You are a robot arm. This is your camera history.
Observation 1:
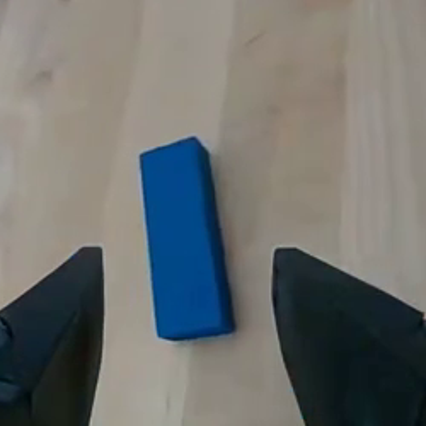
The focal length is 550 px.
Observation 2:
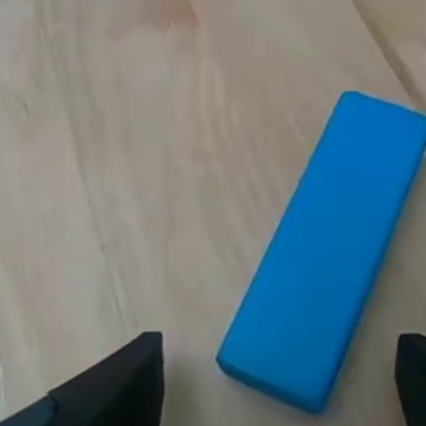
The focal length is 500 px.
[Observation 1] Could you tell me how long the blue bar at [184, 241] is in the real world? approximately 2.9 inches
